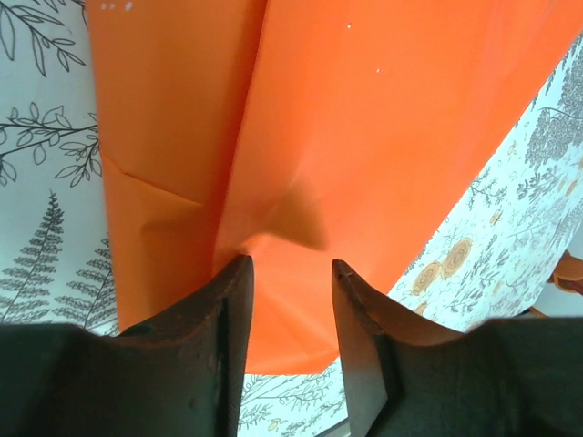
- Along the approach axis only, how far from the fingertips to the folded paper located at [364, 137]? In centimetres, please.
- 5.0 centimetres
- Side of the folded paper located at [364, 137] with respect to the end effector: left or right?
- right
